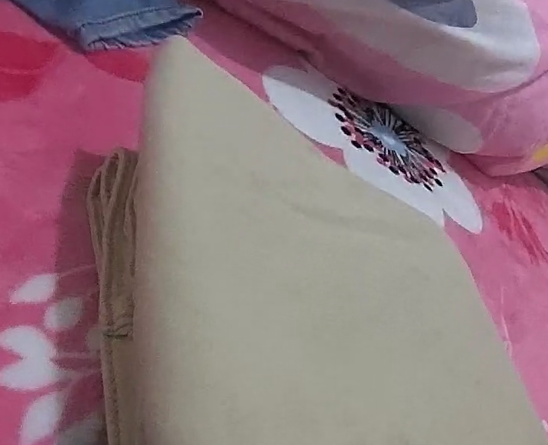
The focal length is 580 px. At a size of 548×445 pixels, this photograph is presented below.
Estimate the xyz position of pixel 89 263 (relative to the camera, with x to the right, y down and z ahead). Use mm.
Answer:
(-64, 13, 193)

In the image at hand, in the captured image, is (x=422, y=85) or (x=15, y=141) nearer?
(x=15, y=141)

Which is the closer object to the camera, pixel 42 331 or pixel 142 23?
pixel 42 331

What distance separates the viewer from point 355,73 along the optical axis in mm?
501

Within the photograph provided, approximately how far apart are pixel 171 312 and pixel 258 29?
405mm

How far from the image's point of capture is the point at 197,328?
13.0cm

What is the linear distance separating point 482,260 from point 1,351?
15.81 inches

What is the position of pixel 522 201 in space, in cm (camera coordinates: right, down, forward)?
(32.6, -3.7, 71.1)

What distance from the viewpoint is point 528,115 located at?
0.549 m

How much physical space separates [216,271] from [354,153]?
310 millimetres

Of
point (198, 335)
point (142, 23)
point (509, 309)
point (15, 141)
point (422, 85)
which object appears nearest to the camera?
point (198, 335)

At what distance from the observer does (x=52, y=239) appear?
0.191 meters

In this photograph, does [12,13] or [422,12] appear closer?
[12,13]

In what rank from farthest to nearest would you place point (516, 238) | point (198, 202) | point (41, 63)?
point (516, 238), point (41, 63), point (198, 202)

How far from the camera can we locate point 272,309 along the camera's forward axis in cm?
15.6

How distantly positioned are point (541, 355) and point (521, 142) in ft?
0.854

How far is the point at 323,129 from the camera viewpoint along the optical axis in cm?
43.2

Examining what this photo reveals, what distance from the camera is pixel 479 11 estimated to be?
44.6cm

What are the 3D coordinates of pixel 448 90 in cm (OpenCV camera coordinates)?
(15.5, -12.3, 49.3)

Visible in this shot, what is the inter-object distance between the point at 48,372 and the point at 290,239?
0.086 m

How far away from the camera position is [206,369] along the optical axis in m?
0.123

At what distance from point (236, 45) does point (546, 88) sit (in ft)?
1.098

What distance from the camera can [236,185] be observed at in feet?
0.590
